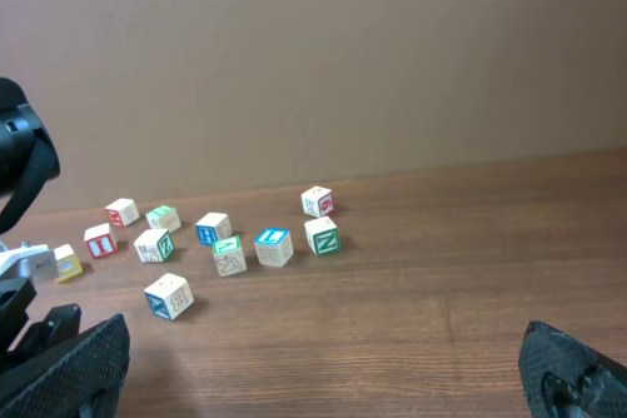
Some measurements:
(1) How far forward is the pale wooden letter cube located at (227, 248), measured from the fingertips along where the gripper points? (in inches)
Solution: ~12.0 inches
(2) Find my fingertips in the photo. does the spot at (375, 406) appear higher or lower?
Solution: lower
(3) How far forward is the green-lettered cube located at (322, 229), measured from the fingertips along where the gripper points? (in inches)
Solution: ~12.6 inches
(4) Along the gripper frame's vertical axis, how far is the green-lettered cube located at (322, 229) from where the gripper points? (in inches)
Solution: 6.1 inches down
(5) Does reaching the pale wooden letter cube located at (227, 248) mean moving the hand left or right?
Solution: left
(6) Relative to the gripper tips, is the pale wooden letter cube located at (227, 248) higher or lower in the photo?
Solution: higher
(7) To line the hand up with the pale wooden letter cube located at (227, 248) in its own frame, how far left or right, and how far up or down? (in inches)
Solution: 4.3 inches to the left, then 6.7 inches down
